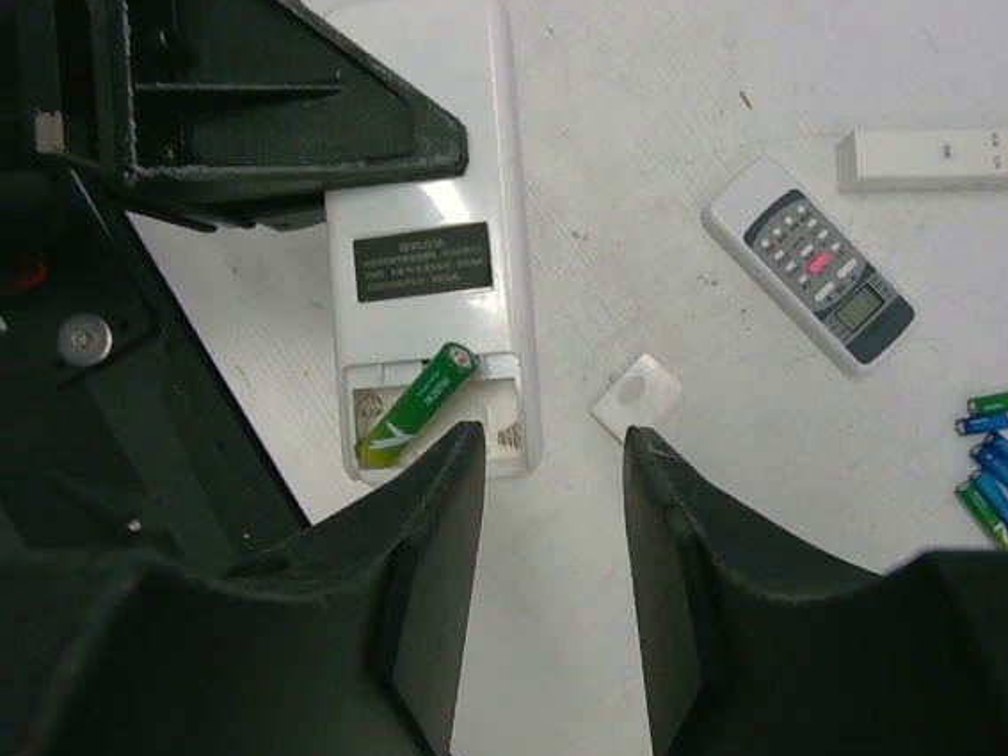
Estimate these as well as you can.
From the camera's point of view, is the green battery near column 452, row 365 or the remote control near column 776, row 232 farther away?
I think the remote control.

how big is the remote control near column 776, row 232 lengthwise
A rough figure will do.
It's about 13 cm long.

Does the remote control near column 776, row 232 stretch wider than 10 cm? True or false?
False

